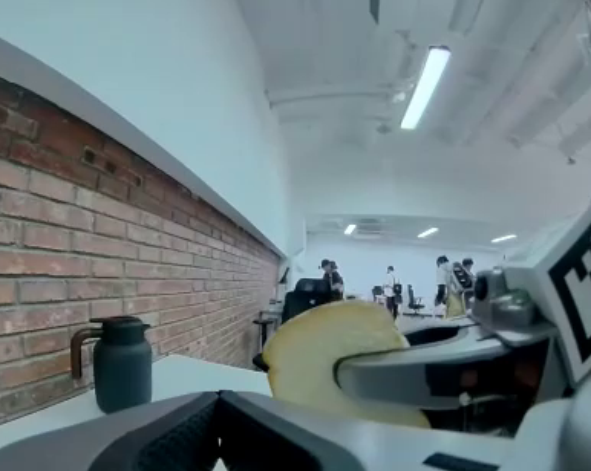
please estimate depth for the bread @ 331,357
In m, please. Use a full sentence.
The camera is separated from the bread @ 331,357 by 0.144 m.

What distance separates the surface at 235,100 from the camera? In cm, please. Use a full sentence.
The depth of the surface at 235,100 is 119.7 cm.

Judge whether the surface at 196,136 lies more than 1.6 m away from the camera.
No

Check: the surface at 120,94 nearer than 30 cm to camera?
No

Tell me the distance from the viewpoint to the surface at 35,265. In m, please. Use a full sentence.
Looking through the camera, the surface at 35,265 is about 0.268 m away.

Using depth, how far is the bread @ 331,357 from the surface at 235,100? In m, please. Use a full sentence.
The segment joining the bread @ 331,357 and the surface at 235,100 has a length of 1.376 m.

